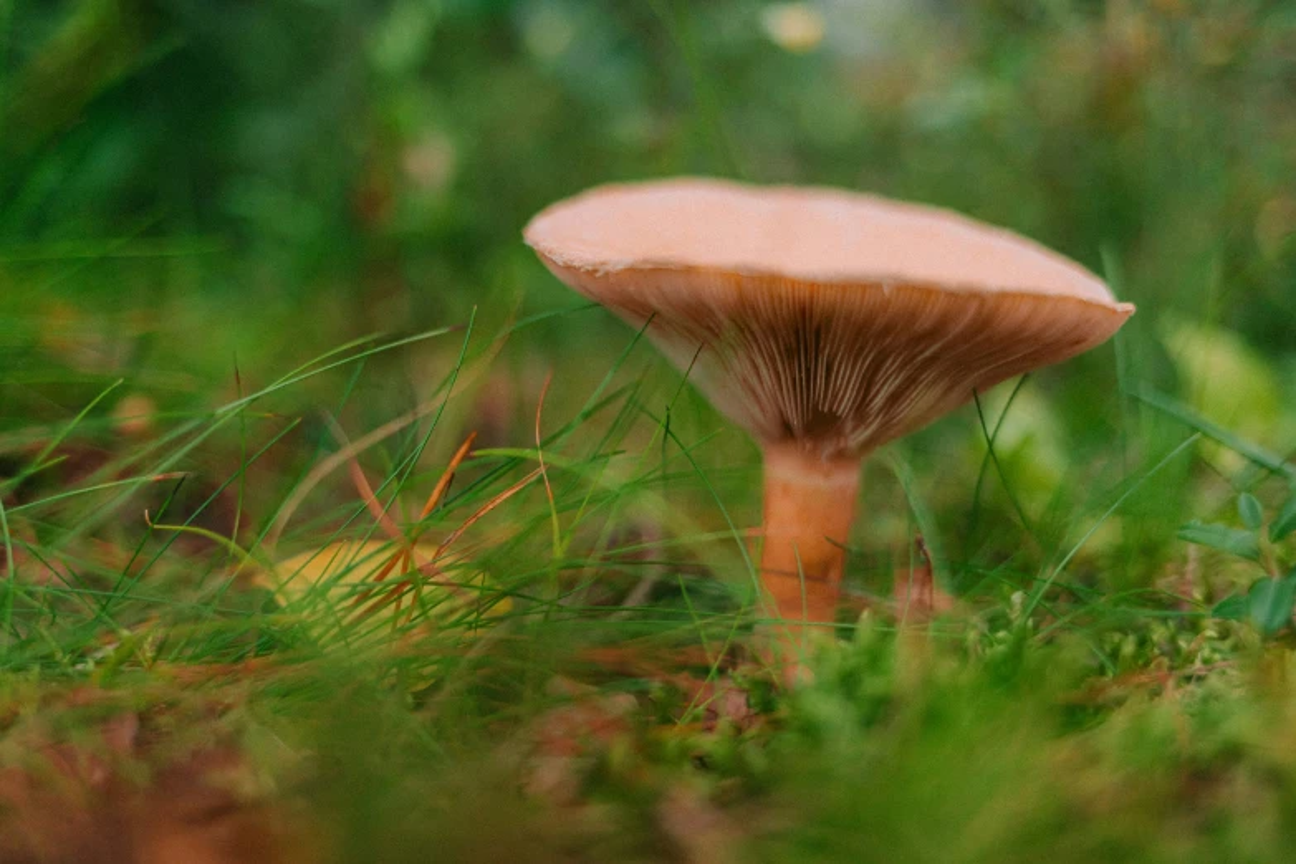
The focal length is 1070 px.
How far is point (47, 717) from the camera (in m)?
0.106
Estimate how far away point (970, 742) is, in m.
0.099
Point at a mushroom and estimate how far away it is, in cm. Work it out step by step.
Pixel: (823, 328)
Opposite edges: (525, 239), (1106, 338)
Span in pixels = √((1106 - 525)² + (338 - 239)²) = 589 px
Actual span ≈ 7.5 cm
Depth = focal length · actual span / span in pixels = 1070 · 7.5 / 589 = 13.6 cm
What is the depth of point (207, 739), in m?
0.107
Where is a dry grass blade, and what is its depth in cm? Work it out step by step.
Pixel: (487, 510)
Opposite edges: (437, 550), (538, 469)
Span in pixels = √((538 - 437)² + (550 - 469)²) = 129 px
Actual span ≈ 1.7 cm
Depth = focal length · actual span / span in pixels = 1070 · 1.7 / 129 = 14.1 cm
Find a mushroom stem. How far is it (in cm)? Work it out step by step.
Pixel: (806, 532)
Opposite edges: (801, 619), (810, 454)
Span in pixels = √((810 - 801)² + (619 - 454)²) = 165 px
Actual span ≈ 2.3 cm
Depth = focal length · actual span / span in pixels = 1070 · 2.3 / 165 = 14.9 cm
